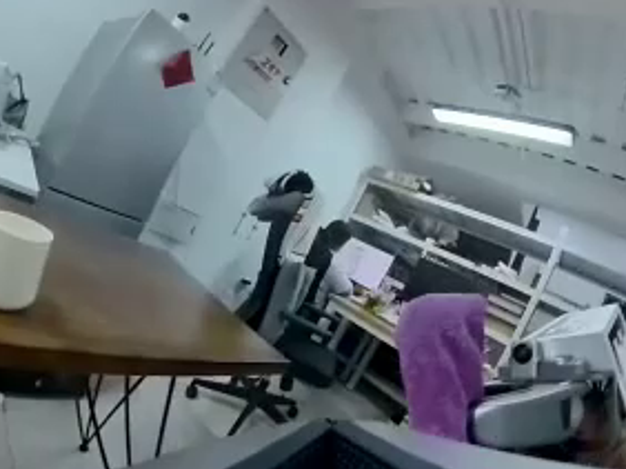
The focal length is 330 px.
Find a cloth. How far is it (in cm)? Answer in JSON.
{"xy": [442, 363], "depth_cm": 17.6}
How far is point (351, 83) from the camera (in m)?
2.954
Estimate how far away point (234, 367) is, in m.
0.553
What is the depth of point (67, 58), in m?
1.398
